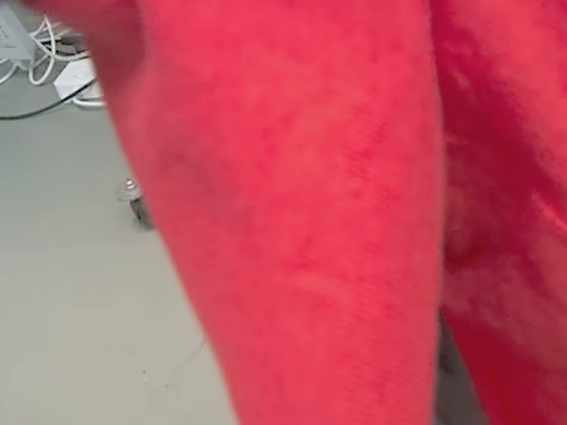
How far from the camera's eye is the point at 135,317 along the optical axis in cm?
80.9

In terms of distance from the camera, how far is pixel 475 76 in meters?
0.08

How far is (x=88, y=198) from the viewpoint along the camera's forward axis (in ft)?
3.33

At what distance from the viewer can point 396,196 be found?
0.234 feet

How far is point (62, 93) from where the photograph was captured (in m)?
1.27

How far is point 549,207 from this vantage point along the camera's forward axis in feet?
0.27

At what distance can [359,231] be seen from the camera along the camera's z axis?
0.07 meters

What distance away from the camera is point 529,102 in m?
0.08
